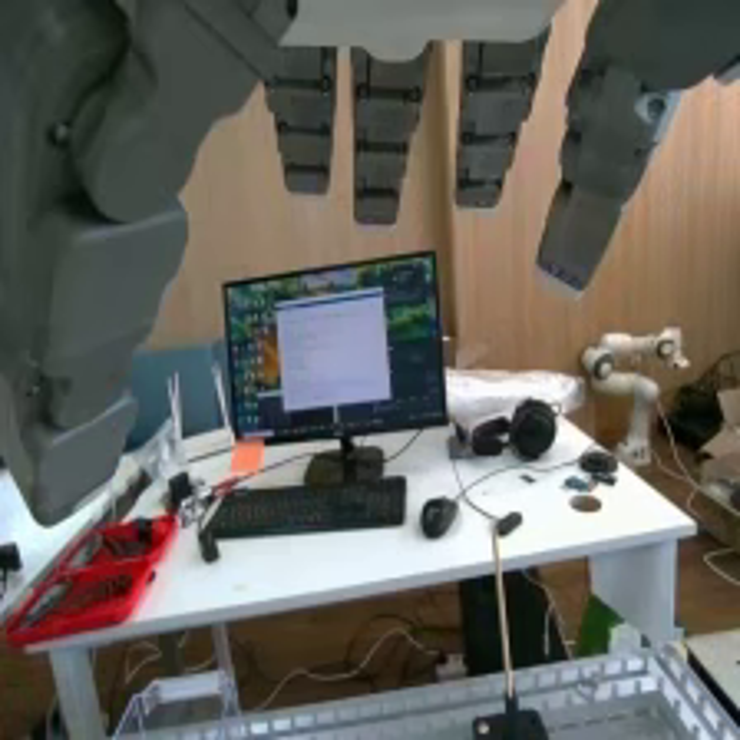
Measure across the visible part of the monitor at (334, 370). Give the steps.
Actual size ~ 52.5 cm
Endpoints: (233, 380), (440, 360)
Size in pixels = sqrt((440 - 233)**2 + (380 - 360)**2) = 208 px
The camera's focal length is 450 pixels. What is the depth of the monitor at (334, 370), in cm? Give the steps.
Distance from the camera = focal length * actual size / size in pixels = 450 * 52.5 / 208 = 113.6 cm
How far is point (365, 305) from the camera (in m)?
1.113
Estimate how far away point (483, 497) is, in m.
0.974
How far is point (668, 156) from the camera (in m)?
2.649
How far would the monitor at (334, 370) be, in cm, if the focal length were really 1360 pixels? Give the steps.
Distance from the camera = focal length * actual size / size in pixels = 1360 * 52.5 / 208 = 343.3 cm
